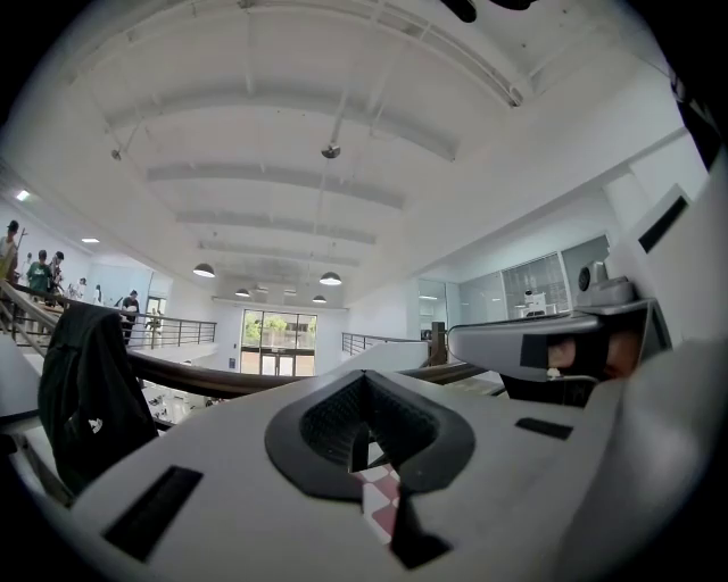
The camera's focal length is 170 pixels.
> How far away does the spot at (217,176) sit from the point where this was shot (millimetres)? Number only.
2159
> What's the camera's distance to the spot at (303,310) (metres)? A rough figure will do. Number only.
6.32
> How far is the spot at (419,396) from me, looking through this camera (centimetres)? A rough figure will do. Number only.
7
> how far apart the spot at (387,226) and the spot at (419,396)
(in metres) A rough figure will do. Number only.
4.06
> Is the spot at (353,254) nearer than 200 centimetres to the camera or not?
Nope.
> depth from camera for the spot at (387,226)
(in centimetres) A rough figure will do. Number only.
381
